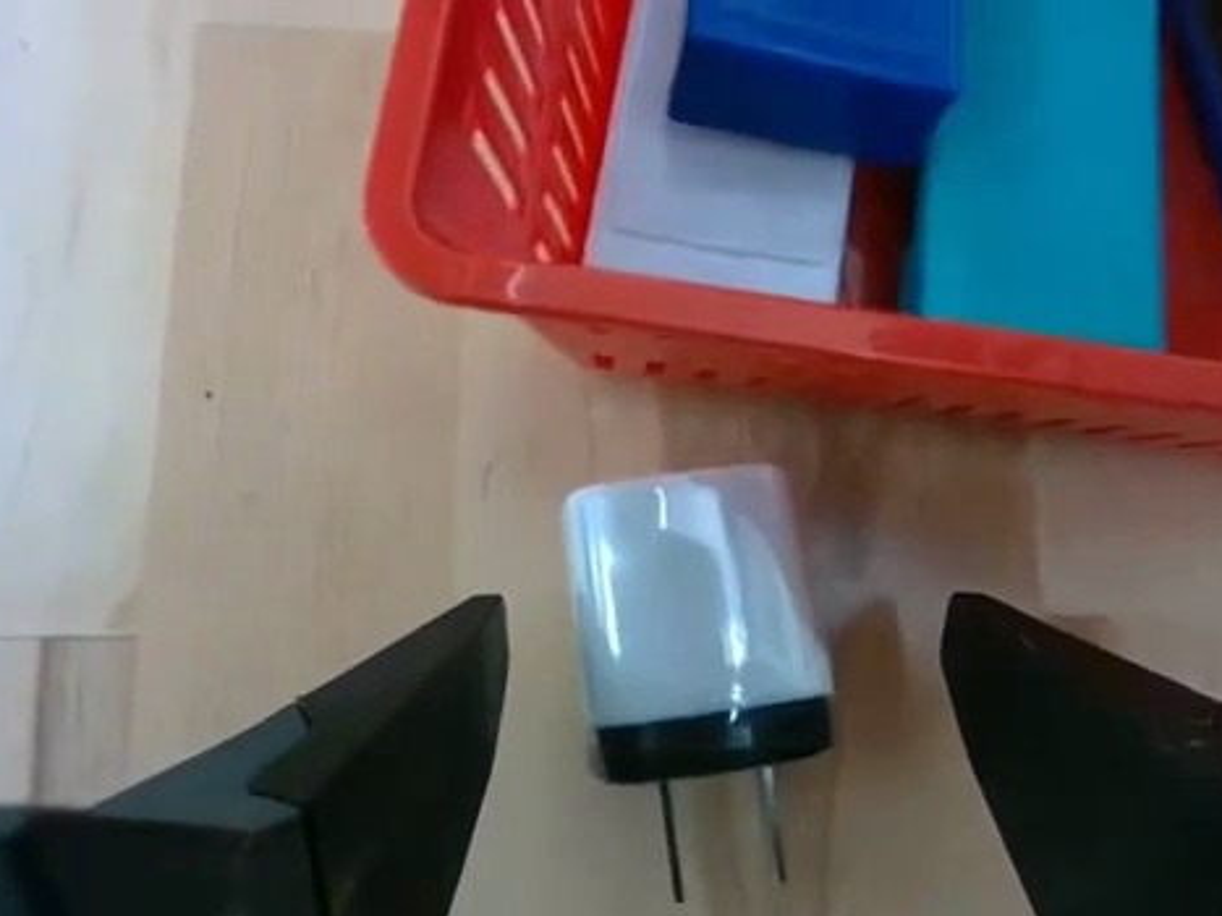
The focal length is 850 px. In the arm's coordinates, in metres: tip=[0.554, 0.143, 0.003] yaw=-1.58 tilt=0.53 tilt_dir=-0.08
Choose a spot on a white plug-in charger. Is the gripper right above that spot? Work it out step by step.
White plug-in charger: pixel (686, 616)
Where the gripper would land: (732, 626)
Offset right in the picture: about -0.007 m
Offset up in the picture: about 0.000 m
Picture right, in the arm's axes = (cos(yaw), sin(yaw)) = (cos(-1.58), sin(-1.58)) = (-0.009, -1.000)
Picture up, in the arm's axes = (-sin(yaw), cos(yaw)) = (1.000, -0.009)
Move = offset right * picture right + offset up * picture up = -0.007 * (-0.009, -1.000) + 0.000 * (1.000, -0.009) = (0.000, 0.007) m
Goal = tip + move = (0.554, 0.143) + (0.000, 0.007) = (0.554, 0.150) m
Distance to move = sqrt(0.000^2 + 0.007^2) = 0.007 m
Lined up (within 0.02 m)? 0.007 < 0.02, so yes
